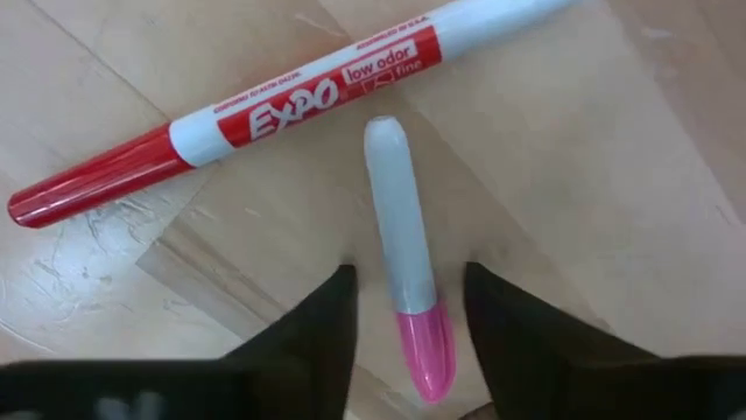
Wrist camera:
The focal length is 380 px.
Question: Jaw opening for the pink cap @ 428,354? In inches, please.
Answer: 0.6 in

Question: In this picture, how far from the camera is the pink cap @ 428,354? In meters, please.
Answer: 0.106 m

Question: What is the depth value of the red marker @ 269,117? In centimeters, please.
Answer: 7.8 cm

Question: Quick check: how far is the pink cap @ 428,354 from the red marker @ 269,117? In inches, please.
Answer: 3.0 in

